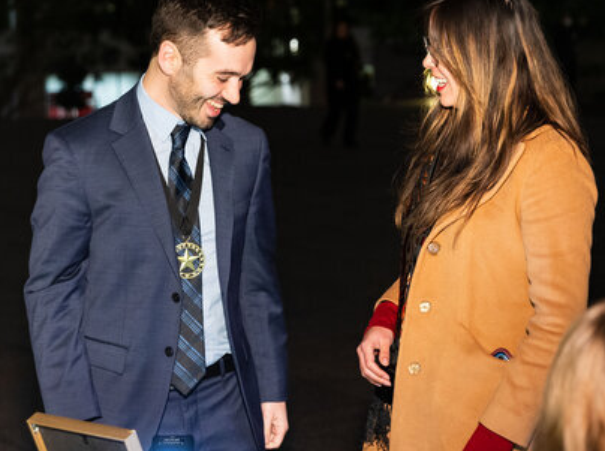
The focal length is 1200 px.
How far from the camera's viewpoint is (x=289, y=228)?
12.5m

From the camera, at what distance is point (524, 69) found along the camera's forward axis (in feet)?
9.67

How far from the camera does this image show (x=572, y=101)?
3021 millimetres

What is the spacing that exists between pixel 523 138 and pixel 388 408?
33.8 inches

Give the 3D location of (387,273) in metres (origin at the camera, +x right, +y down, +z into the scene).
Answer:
(0.72, 0.41, 10.23)

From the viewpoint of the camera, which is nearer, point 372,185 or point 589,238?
point 589,238

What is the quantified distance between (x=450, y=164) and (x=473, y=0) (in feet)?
1.34

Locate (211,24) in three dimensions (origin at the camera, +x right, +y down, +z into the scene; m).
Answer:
(-0.24, -0.52, 3.17)

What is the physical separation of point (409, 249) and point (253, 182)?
550 mm

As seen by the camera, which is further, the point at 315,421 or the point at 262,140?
the point at 315,421

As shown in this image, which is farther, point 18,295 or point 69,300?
point 18,295

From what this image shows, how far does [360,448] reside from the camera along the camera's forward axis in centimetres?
596

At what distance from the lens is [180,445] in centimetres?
331

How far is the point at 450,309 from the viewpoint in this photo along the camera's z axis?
2989 millimetres

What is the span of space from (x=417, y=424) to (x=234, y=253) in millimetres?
694

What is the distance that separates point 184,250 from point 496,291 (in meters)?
0.86

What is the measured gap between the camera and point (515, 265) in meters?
2.92

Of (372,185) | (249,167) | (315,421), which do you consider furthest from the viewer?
(372,185)

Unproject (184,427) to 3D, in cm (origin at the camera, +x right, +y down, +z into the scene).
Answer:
(-32, 56, 332)

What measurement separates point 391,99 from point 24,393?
34.6 m

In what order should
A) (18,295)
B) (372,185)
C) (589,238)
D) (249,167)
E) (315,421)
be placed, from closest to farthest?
(589,238)
(249,167)
(315,421)
(18,295)
(372,185)

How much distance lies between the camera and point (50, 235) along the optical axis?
3.13 m

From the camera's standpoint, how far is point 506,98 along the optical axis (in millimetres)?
2929
